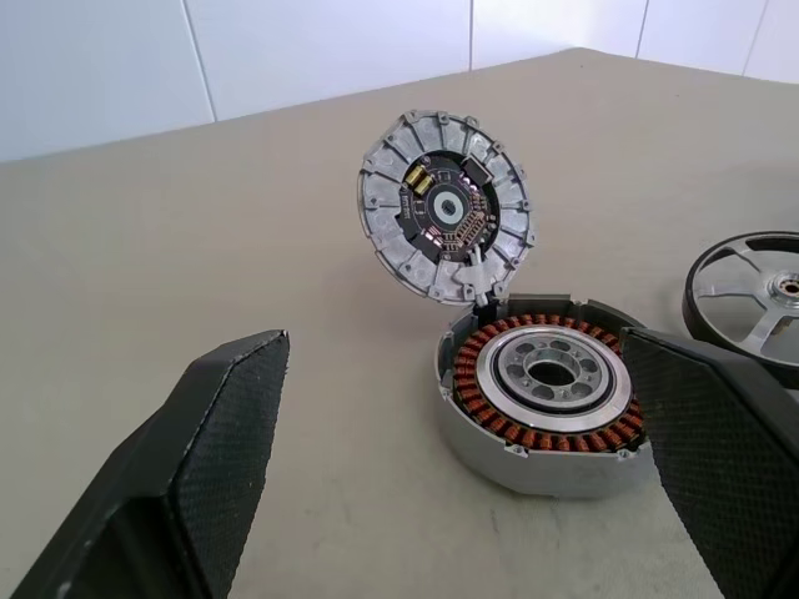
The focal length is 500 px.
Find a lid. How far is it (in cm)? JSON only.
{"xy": [445, 206], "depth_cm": 22.4}
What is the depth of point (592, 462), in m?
0.157
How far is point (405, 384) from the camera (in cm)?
22.3
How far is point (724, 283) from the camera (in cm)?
24.1
